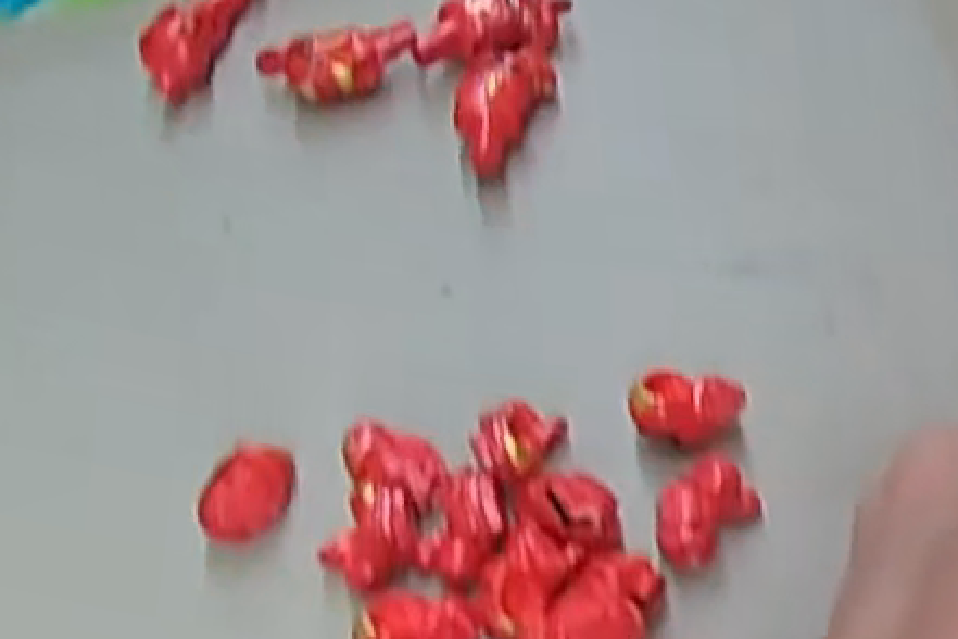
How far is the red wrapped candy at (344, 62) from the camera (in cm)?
32.6
